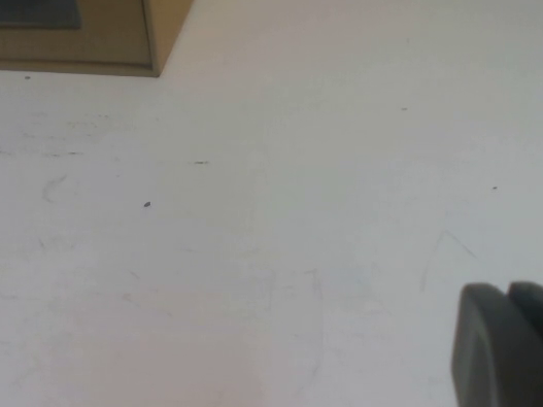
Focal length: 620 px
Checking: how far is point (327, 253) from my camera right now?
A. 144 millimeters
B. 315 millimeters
B. 315 millimeters
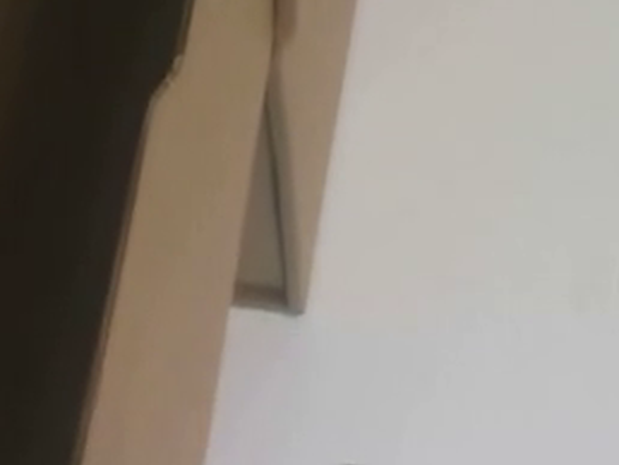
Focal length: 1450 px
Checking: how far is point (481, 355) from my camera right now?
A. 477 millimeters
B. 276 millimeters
A. 477 millimeters
